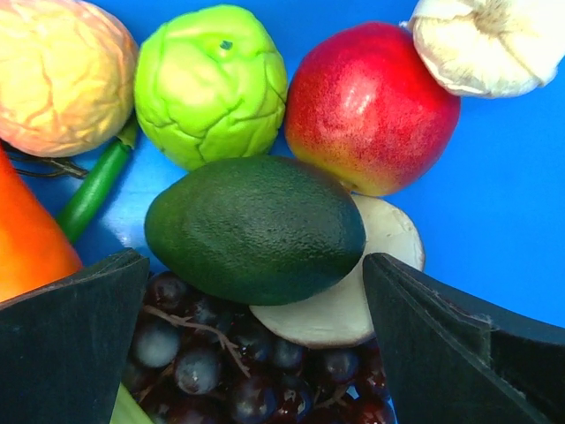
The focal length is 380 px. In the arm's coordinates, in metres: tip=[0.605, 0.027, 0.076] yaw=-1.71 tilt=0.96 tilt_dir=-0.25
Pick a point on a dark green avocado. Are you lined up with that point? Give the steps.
Dark green avocado: pixel (255, 229)
Where the gripper would land if it went straight down: (253, 257)
Offset right in the image ≈ -0.003 m
Offset up in the image ≈ 0.010 m
Image right, in the arm's axes = (cos(yaw), sin(yaw)) = (cos(-1.71), sin(-1.71)) = (-0.139, -0.990)
Image up, in the arm's axes = (-sin(yaw), cos(yaw)) = (0.990, -0.139)
Move = offset right × image right + offset up × image up = -0.003 × (-0.139, -0.990) + 0.010 × (0.990, -0.139) = (0.010, 0.002) m
Target = tip + move = (0.605, 0.027) + (0.010, 0.002) = (0.615, 0.029) m
Distance to move = √(0.010² + 0.002²) = 0.010 m
Lined up (within 0.02 m)? 0.010 < 0.02, so yes
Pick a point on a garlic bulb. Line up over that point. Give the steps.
Garlic bulb: pixel (499, 40)
Where the gripper would land if it went straight down: (253, 257)
Offset right in the image ≈ 0.066 m
Offset up in the image ≈ 0.066 m
Image right, in the arm's axes = (cos(yaw), sin(yaw)) = (cos(-1.71), sin(-1.71)) = (-0.139, -0.990)
Image up, in the arm's axes = (-sin(yaw), cos(yaw)) = (0.990, -0.139)
Move = offset right × image right + offset up × image up = 0.066 × (-0.139, -0.990) + 0.066 × (0.990, -0.139) = (0.056, -0.075) m
Target = tip + move = (0.605, 0.027) + (0.056, -0.075) = (0.661, -0.048) m
Distance to move = √(0.056² + (-0.075)²) = 0.094 m
Lined up already (within 0.02 m)? 0.094 ≥ 0.02, so no
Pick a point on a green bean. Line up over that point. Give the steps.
Green bean: pixel (94, 185)
Where the gripper would land if it went straight down: (253, 257)
Offset right in the image ≈ -0.070 m
Offset up in the image ≈ 0.031 m
Image right, in the arm's axes = (cos(yaw), sin(yaw)) = (cos(-1.71), sin(-1.71)) = (-0.139, -0.990)
Image up, in the arm's axes = (-sin(yaw), cos(yaw)) = (0.990, -0.139)
Move = offset right × image right + offset up × image up = -0.070 × (-0.139, -0.990) + 0.031 × (0.990, -0.139) = (0.040, 0.065) m
Target = tip + move = (0.605, 0.027) + (0.040, 0.065) = (0.645, 0.092) m
Distance to move = √(0.040² + 0.065²) = 0.076 m
Lined up already (within 0.02 m)? 0.076 ≥ 0.02, so no
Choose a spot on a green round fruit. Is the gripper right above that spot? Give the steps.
Green round fruit: pixel (208, 81)
Where the gripper would land if it went straight down: (253, 257)
Offset right in the image ≈ -0.019 m
Offset up in the image ≈ 0.063 m
Image right, in the arm's axes = (cos(yaw), sin(yaw)) = (cos(-1.71), sin(-1.71)) = (-0.139, -0.990)
Image up, in the arm's axes = (-sin(yaw), cos(yaw)) = (0.990, -0.139)
Move = offset right × image right + offset up × image up = -0.019 × (-0.139, -0.990) + 0.063 × (0.990, -0.139) = (0.065, 0.010) m
Target = tip + move = (0.605, 0.027) + (0.065, 0.010) = (0.670, 0.037) m
Distance to move = √(0.065² + 0.010²) = 0.066 m
Lined up (within 0.02 m)? 0.066 ≥ 0.02, so no
